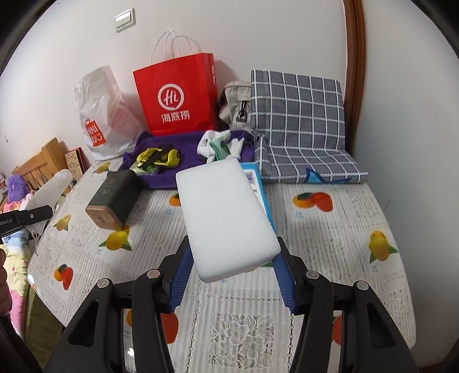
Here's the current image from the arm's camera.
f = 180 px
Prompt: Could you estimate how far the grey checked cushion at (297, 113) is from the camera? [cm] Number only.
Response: 40.0

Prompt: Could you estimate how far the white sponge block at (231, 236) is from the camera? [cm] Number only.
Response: 9.8

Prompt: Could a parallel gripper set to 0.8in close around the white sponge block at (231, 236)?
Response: no

